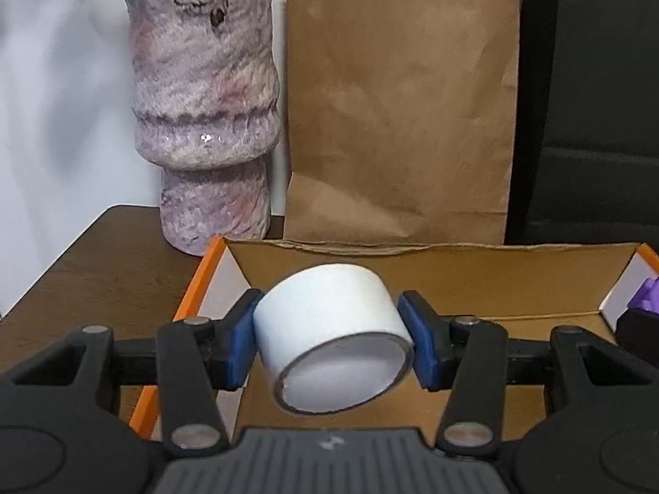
the white tape roll measured width: 1.5 inches.
the white tape roll distance to camera: 4.3 inches.
the brown bag seen at 400,50 to the white tape roll seen at 334,342 dist: 12.2 inches.
